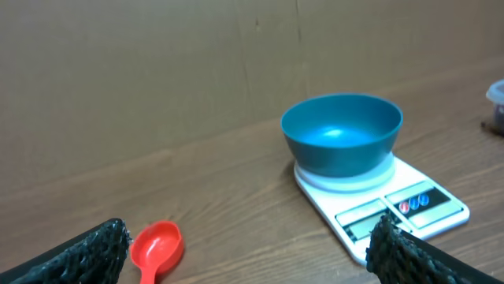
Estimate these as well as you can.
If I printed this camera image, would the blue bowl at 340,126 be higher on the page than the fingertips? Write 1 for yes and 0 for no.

1.

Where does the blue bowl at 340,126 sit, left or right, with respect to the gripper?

Going by the photo, right.

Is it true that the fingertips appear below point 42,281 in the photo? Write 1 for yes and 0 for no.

0.

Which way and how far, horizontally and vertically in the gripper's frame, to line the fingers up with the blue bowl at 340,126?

The sideways and vertical offset from the gripper's axis to the blue bowl at 340,126 is 5.9 inches right and 3.8 inches down.

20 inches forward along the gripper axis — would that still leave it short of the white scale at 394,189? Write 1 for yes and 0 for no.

0

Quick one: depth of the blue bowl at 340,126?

17.3 inches from the camera.

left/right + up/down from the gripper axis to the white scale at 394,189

Move the gripper 7.4 inches right and 5.1 inches down.

